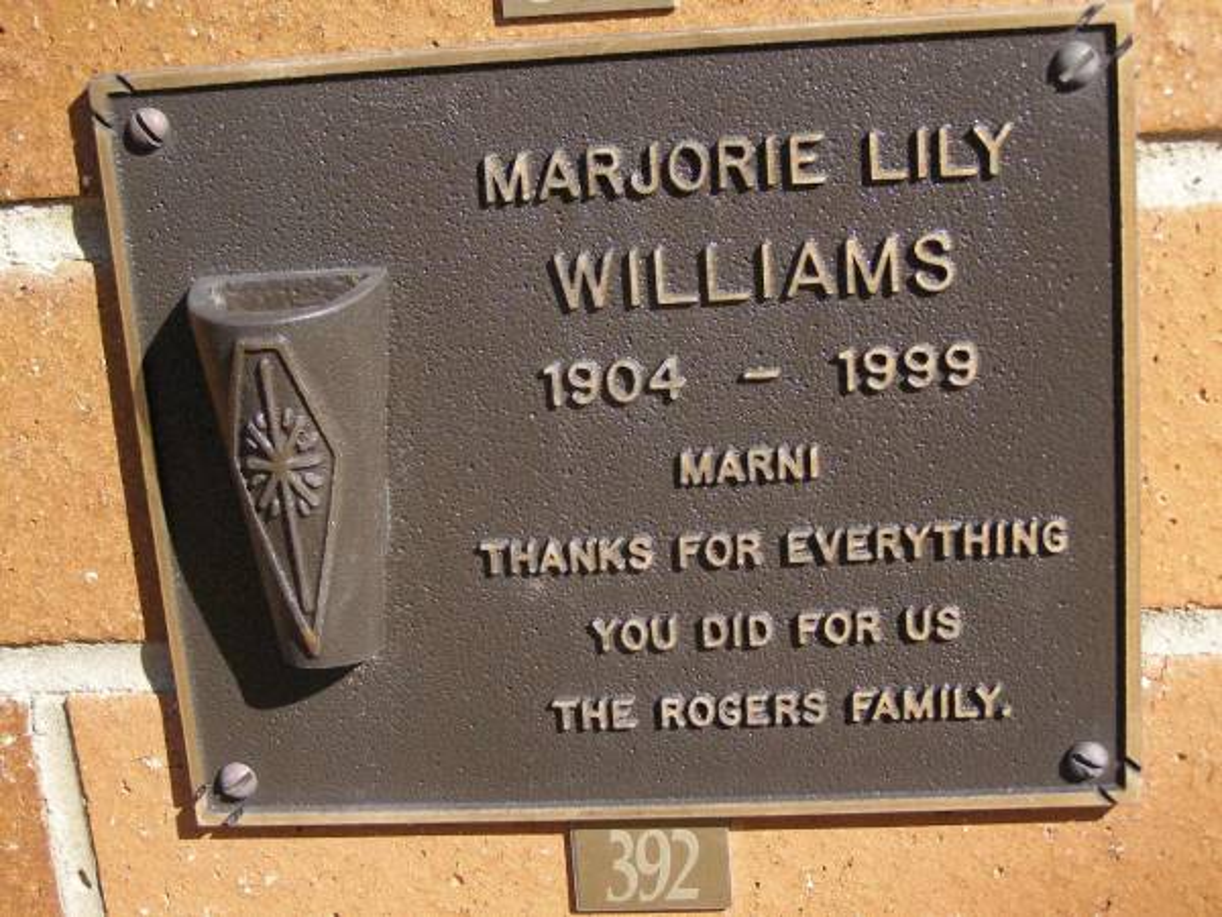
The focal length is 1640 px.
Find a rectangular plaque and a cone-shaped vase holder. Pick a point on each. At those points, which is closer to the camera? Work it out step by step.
Rectangular plaque: at (650, 867), depth ≈ 33.2 cm
Cone-shaped vase holder: at (306, 447), depth ≈ 29.5 cm
Depths: 29.5 < 33.2
Closer to the camera: cone-shaped vase holder
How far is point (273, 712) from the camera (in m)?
0.325
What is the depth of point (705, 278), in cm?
30.1
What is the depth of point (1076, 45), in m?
0.289
